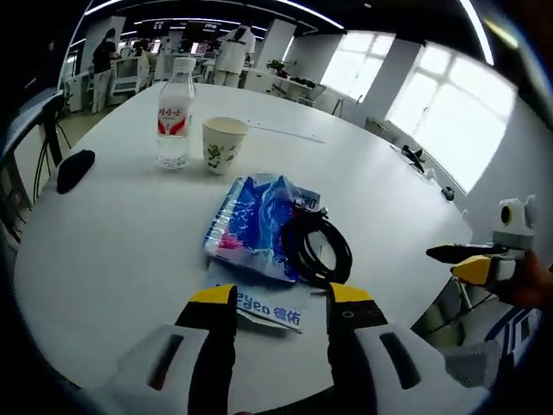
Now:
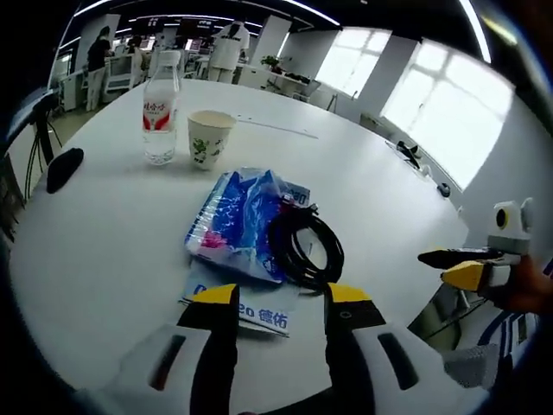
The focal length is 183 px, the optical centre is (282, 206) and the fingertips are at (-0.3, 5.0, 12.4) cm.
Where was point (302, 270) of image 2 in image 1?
[314, 271]
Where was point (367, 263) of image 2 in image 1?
[372, 265]
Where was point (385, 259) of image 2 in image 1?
[390, 262]
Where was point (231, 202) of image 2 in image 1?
[246, 206]
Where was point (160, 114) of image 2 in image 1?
[175, 119]
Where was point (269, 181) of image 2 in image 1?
[281, 186]
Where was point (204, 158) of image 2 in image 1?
[218, 163]
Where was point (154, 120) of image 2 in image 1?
[169, 125]
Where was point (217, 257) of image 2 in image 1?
[235, 258]
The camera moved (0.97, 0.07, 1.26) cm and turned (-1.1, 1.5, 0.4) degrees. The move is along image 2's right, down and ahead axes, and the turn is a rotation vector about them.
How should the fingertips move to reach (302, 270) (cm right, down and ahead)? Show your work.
Same point in image 1: (314, 271)
Lens distortion: small
Corrected for the turn = (314, 271) rotated by (1.1, -1.5, -0.4) degrees = (309, 267)
Disparity in x = 309 − 302 = 7 px, too small to triangulate
Depth by eye ≈ 18.8 cm
Right of the camera ≈ 2.2 cm
Down from the camera ≈ 7.0 cm
Offset = (right, down, depth) − fingertips = (2.2, 7.0, 18.8) − (-0.3, 5.0, 12.4) = (2.5, 2.0, 6.4) cm
Between the fingers? no
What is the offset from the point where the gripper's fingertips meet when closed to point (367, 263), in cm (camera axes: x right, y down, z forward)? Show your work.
Same point in image 1: (372, 265)
Lens distortion: too large to triangulate
Depth by eye ≈ 25.7 cm
Right of the camera ≈ 13.5 cm
Down from the camera ≈ 9.0 cm
Offset = (right, down, depth) − fingertips = (13.5, 9.0, 25.7) − (-0.3, 5.0, 12.4) = (13.8, 4.0, 13.3) cm
Between the fingers? no
